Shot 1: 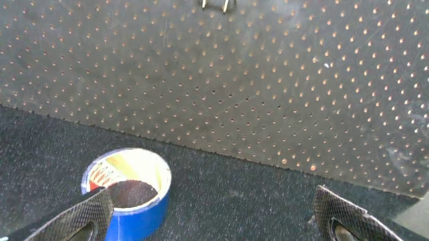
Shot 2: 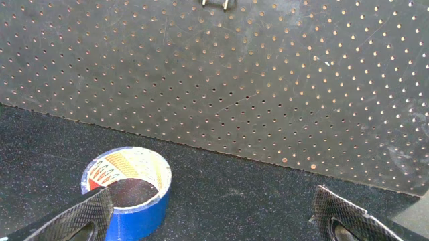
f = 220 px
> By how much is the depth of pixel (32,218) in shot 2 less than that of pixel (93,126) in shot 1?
0.14 m
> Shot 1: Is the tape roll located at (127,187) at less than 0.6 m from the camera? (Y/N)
Y
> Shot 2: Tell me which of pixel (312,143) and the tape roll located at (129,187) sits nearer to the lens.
the tape roll located at (129,187)
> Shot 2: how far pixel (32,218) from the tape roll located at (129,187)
0.10 m
